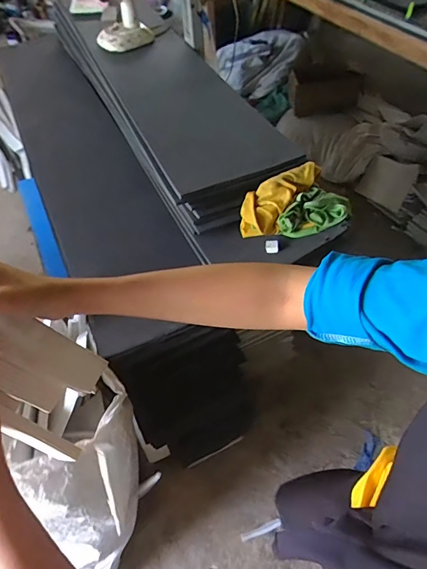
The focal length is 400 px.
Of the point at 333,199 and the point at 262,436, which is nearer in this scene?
the point at 333,199

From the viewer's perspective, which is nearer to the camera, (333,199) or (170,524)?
(333,199)

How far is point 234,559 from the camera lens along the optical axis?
110.4cm

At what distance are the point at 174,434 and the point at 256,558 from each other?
40.7 cm

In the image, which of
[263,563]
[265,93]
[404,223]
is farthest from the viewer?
[265,93]

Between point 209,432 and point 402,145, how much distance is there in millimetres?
1680

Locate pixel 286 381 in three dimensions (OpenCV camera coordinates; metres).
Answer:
(0.242, 0.321, 1.322)

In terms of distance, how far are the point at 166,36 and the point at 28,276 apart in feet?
4.051

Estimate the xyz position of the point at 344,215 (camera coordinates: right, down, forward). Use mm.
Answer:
(280, -147, 852)

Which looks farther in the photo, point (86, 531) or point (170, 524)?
point (170, 524)

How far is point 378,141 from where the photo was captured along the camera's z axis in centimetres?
207.7

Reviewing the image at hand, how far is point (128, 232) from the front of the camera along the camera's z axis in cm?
117.7

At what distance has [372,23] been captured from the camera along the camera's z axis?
1578 millimetres

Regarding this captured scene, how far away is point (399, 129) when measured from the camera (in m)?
2.187

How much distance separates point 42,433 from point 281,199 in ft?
2.098

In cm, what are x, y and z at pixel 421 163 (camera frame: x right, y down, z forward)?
(99.7, -58.3, 191.5)

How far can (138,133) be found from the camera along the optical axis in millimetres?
986

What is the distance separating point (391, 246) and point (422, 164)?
42.5cm

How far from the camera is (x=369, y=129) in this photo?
209.0 cm

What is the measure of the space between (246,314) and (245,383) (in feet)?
3.243

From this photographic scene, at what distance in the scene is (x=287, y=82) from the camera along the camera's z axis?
2.465 m

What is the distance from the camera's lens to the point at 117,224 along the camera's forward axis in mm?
1162

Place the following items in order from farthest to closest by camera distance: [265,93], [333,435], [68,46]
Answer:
[265,93], [68,46], [333,435]
